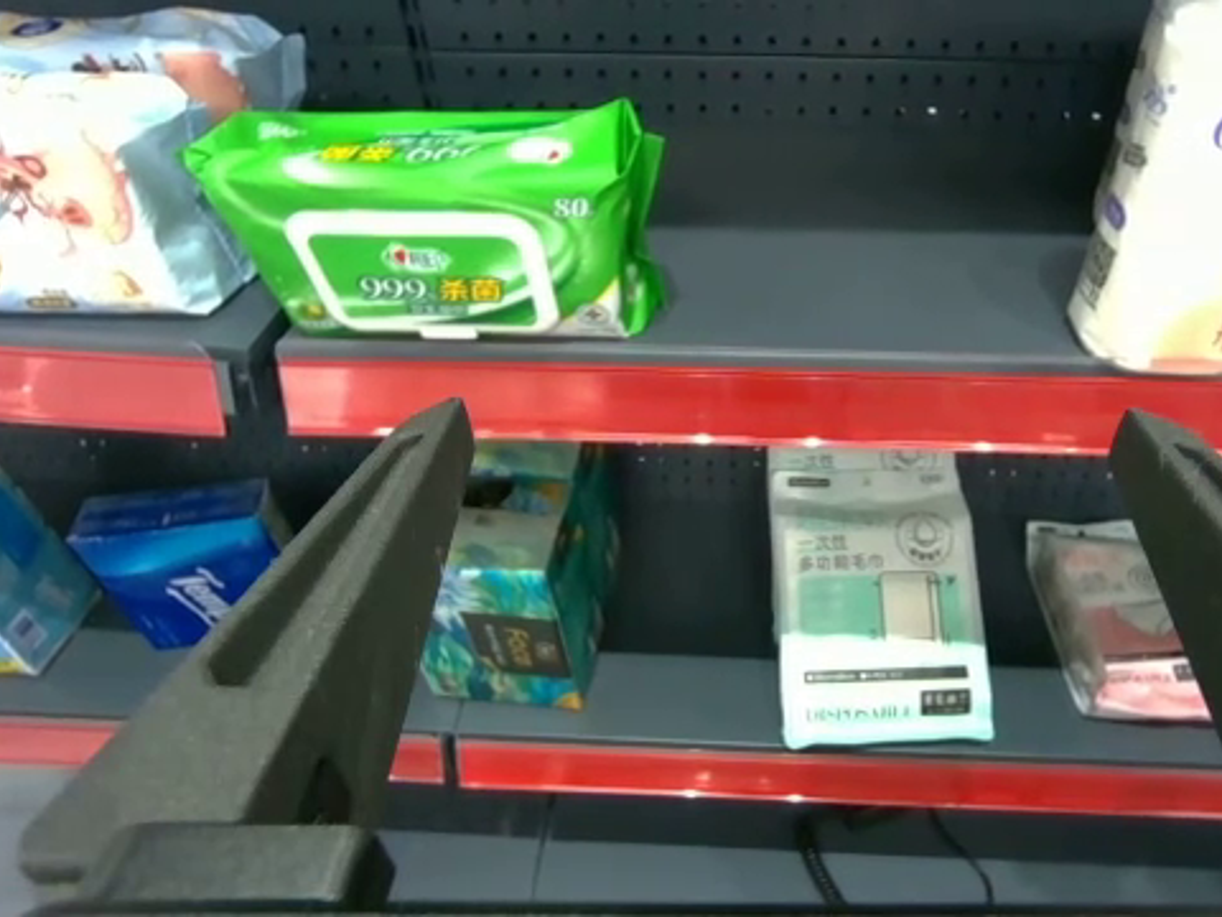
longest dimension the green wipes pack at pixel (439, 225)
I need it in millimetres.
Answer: Around 182 mm long.
